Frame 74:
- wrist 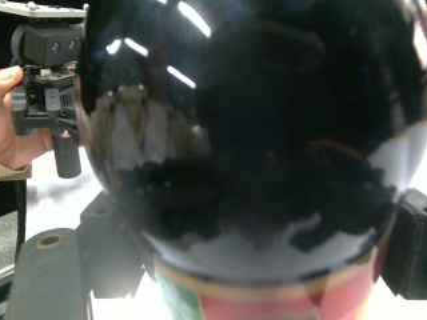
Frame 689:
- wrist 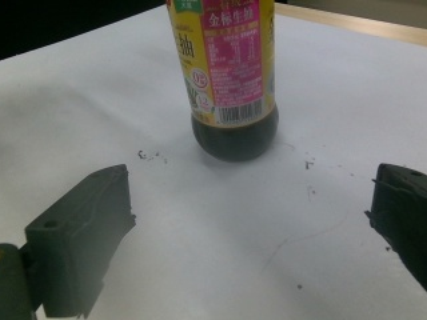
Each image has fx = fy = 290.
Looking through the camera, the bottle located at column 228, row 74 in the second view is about 17 cm away.
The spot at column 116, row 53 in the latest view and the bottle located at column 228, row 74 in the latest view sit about 30 cm from each other.
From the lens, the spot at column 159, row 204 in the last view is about 20 cm away.
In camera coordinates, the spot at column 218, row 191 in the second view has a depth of 20 cm.
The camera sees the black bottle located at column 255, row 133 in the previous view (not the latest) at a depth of 4 cm.
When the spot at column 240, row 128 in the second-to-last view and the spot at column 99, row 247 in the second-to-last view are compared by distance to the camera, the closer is the spot at column 240, row 128 in the second-to-last view.
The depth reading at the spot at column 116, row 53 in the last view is 41 cm.
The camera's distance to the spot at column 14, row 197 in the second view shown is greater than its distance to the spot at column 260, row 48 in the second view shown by 6 cm.
